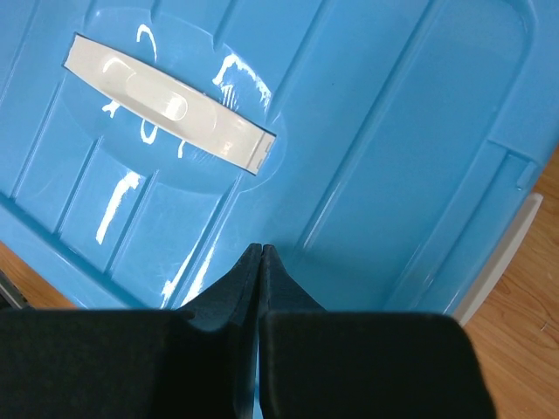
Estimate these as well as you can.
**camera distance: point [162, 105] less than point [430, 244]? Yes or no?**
No.

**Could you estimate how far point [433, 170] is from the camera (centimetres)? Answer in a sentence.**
The estimated depth of point [433, 170] from the camera is 13.3 cm.

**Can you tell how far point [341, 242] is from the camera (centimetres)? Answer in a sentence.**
Along the camera's viewing axis, point [341, 242] is 14.5 cm out.

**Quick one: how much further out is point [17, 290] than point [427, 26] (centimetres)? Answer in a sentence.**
In this image, point [17, 290] is behind point [427, 26] by roughly 33.9 cm.

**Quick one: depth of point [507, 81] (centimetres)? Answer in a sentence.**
Looking through the camera, point [507, 81] is about 12.4 cm away.

